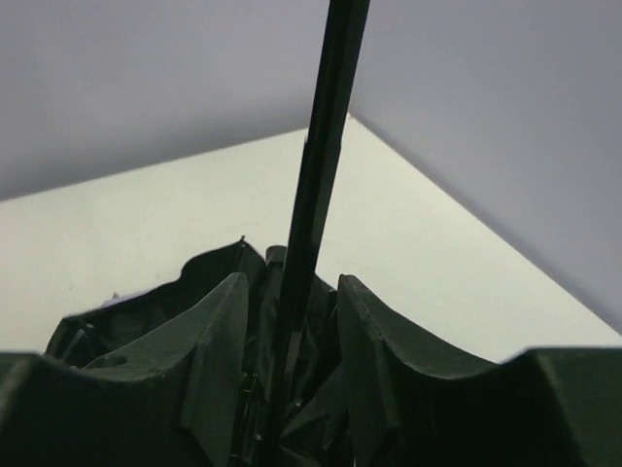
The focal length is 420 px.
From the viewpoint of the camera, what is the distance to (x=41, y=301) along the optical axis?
46.7 centimetres

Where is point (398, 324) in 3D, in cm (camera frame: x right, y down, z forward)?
(2.0, 2.1, 9.7)

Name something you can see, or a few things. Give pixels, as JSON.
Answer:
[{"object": "shaft", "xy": [319, 175]}]

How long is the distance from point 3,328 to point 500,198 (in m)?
0.648

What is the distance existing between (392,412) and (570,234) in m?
0.574

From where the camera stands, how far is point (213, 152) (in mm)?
715

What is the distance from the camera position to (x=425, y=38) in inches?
25.18

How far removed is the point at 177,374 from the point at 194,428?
13 mm

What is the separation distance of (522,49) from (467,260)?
274 mm

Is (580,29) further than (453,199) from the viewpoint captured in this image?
No

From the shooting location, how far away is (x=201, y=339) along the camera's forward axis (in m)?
0.087

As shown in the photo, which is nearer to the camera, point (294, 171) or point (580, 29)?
point (580, 29)

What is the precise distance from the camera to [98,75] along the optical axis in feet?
1.936

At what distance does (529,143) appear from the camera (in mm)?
553

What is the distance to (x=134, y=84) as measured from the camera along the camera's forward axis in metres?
0.625

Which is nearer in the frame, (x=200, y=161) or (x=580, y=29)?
(x=580, y=29)

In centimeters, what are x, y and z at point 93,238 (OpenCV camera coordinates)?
(-28.5, 0.7, 54.3)

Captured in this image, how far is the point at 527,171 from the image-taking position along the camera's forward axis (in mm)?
568
